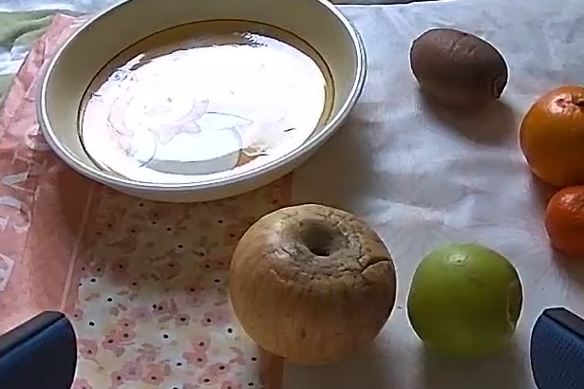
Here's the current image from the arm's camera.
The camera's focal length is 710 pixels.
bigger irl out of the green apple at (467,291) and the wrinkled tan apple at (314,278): the wrinkled tan apple
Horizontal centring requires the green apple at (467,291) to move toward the left.
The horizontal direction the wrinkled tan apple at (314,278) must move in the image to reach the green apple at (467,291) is right.
